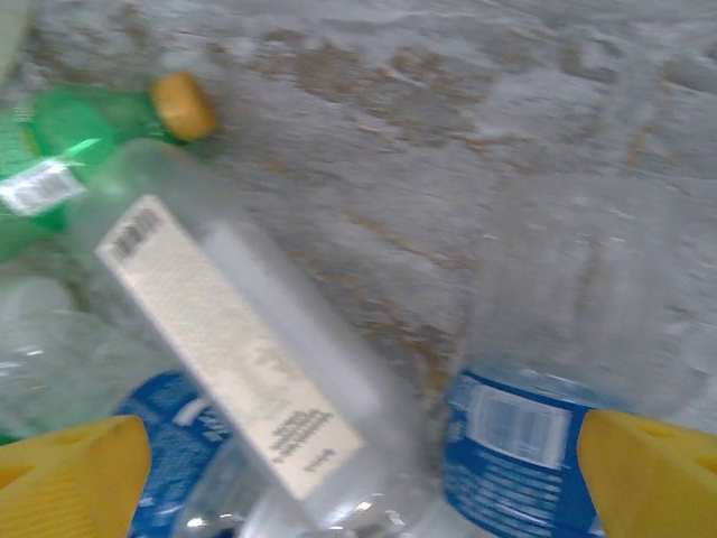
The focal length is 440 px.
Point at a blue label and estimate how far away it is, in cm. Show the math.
Location: (187, 432)
Endpoints: (166, 372), (184, 505)
Size in pixels = √((184 − 166)² + (505 − 372)²) = 134 px
True size ≈ 5.5 cm
Depth = focal length × true size / size in pixels = 440 × 5.5 / 134 = 18.1 cm
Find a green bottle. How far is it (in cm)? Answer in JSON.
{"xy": [58, 135], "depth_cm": 18.7}
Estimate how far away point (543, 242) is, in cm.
18.9
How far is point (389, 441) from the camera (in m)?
0.152
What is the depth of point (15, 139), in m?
0.185
